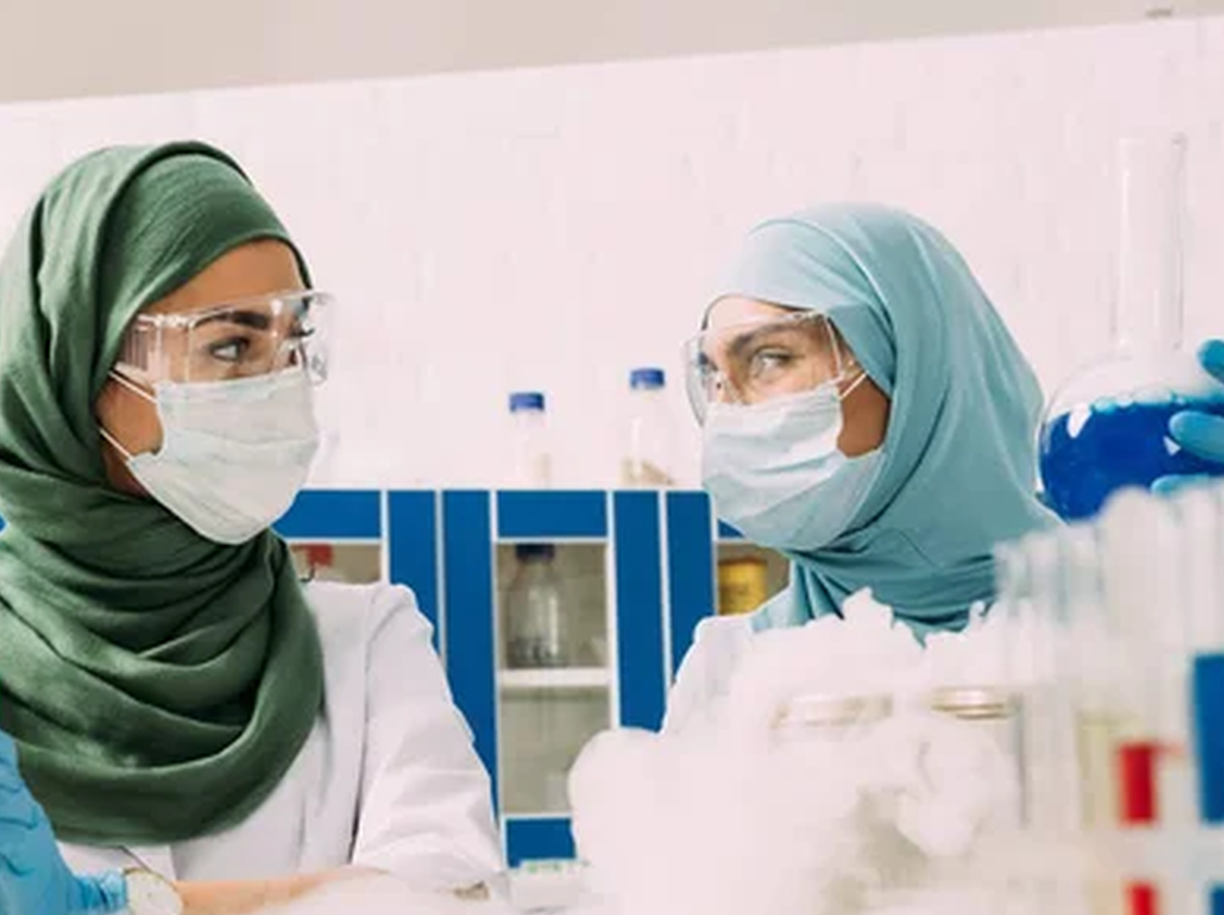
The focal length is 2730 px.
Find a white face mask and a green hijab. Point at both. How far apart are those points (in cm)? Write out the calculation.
White face mask: pixel (231, 451), depth ≈ 183.3 cm
Green hijab: pixel (111, 567), depth ≈ 188.1 cm
Gap across the image ≈ 11.7 cm
Depth gap = 188.1 - 183.3 = 4.8 cm
Distance = √(gap across the image² + depth gap²) = √(11.7² + 4.8²) = 12.6 cm
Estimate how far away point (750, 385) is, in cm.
202.3
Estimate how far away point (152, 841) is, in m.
1.780
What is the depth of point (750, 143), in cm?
352.8
